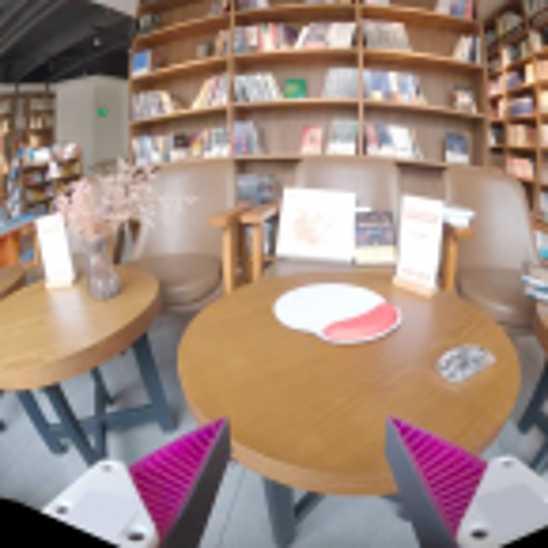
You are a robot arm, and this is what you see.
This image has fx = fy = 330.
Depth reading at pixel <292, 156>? ~2.25 m
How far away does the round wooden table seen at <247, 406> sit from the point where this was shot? ~0.41 m
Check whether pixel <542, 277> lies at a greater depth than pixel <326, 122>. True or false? false
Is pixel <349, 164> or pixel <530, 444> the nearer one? pixel <530, 444>
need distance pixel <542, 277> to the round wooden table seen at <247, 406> ~0.81 m
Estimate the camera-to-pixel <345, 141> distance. ~2.08 m
